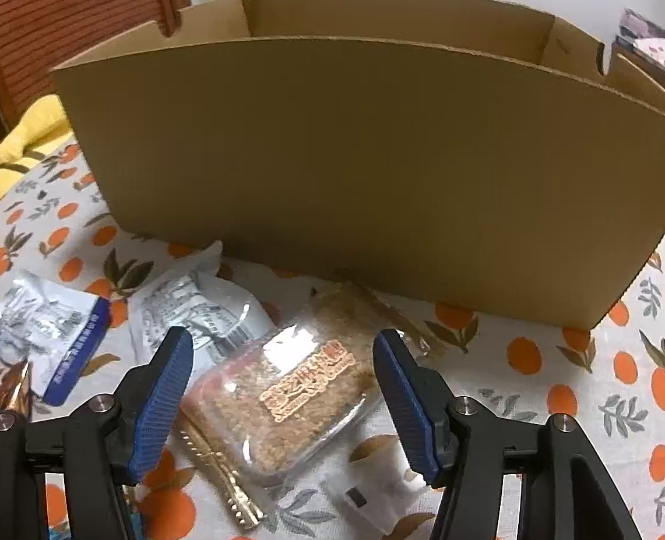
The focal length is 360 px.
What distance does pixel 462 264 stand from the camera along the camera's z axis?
0.489ft

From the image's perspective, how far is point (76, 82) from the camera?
0.400 feet

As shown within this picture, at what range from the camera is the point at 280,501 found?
0.380 ft

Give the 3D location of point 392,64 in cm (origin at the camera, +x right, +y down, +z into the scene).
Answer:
(1.9, -5.9, 9.2)

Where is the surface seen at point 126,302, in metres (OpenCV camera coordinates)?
(-0.113, 0.020, 0.176)

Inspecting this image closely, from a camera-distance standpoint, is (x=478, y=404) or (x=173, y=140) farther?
(x=173, y=140)

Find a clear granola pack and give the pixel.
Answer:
(293, 397)

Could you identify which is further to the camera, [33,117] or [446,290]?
[33,117]

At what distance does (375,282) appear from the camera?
0.177 metres

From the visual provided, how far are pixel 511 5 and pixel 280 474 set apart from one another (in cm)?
35.4

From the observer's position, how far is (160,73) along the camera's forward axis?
11.1 cm

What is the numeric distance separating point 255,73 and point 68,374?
165 millimetres

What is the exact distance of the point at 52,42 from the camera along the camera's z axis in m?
0.523

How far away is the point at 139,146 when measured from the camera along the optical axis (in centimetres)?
14.6

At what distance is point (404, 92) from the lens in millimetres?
98

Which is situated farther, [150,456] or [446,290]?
[446,290]

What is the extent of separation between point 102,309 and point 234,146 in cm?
11.8

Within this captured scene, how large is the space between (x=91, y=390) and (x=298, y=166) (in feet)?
0.472
